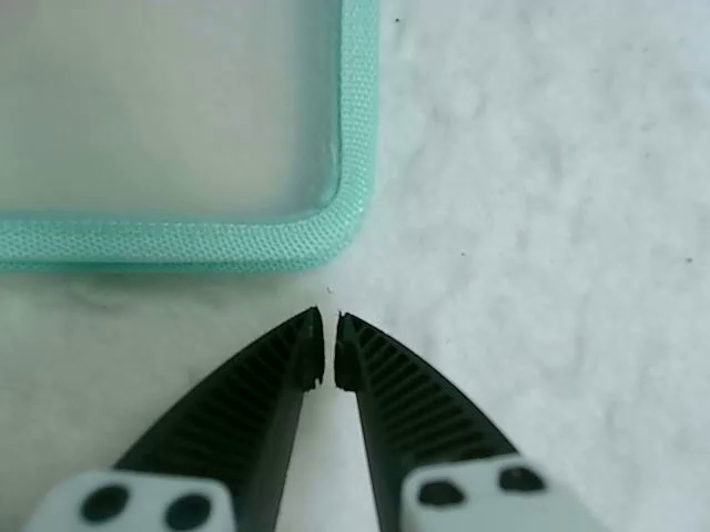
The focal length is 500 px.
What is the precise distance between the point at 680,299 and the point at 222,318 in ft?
0.48

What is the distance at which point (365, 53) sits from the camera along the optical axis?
0.16m

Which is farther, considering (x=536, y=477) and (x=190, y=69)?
(x=190, y=69)

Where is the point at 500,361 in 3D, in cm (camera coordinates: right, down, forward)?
(4.3, 3.1, 16.2)

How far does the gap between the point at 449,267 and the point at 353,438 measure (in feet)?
0.20

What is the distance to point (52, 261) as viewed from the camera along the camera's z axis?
14.2cm

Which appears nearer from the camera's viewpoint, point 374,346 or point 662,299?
point 374,346

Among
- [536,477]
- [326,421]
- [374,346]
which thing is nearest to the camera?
[536,477]

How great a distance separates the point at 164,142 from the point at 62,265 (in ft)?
0.15

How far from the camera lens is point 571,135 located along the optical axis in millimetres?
167

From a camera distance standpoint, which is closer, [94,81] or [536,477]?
[536,477]

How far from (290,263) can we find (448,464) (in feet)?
0.28

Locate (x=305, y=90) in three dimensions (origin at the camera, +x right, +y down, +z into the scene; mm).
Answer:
(-19, -55, 157)

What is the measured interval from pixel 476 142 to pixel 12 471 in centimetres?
16.8

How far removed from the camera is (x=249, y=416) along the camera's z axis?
0.319 ft

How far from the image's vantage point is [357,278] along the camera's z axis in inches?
6.14

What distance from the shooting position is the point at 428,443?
0.09 metres

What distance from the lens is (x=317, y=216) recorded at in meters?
0.15

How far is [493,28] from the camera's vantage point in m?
0.17

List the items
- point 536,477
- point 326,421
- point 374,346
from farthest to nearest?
point 326,421 > point 374,346 > point 536,477

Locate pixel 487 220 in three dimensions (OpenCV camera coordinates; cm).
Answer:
(4.0, -1.5, 16.5)

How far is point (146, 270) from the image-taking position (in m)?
0.15
